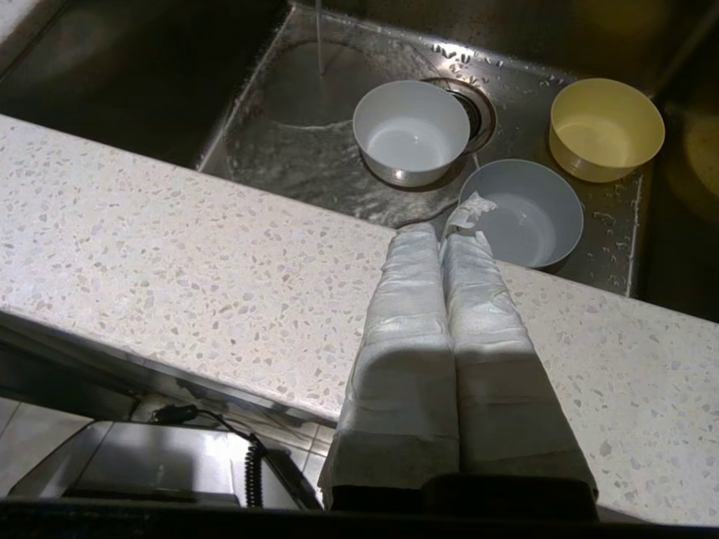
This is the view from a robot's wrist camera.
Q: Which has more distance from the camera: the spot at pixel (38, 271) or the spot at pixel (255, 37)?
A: the spot at pixel (255, 37)
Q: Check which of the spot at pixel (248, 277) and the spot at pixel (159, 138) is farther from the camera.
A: the spot at pixel (159, 138)
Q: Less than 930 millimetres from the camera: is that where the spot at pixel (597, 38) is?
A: yes
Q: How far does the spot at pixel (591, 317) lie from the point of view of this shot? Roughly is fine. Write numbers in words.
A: two hundred twenty-five millimetres
